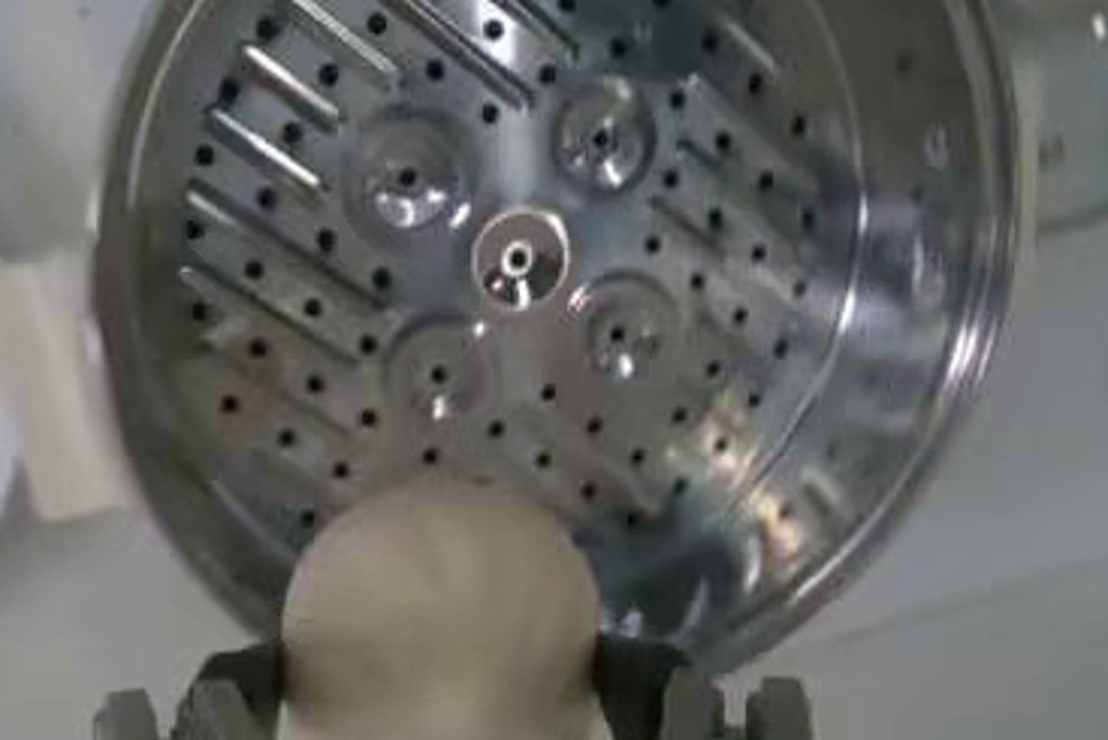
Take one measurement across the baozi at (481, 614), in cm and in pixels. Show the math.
Real size ≈ 7.4 cm
Edge pixels: (285, 614), (602, 614)
Apparent size = 602 − 285 = 317 px
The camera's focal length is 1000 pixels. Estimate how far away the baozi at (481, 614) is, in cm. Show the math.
Distance = focal length × real size ÷ apparent size = 1000 × 7.4 ÷ 317 = 23.3 cm
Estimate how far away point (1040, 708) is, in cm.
54.7
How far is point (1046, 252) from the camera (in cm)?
57.8
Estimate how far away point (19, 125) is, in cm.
45.2
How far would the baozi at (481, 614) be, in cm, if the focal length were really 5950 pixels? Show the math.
Distance = focal length × real size ÷ apparent size = 5950 × 7.4 ÷ 317 = 138.9 cm
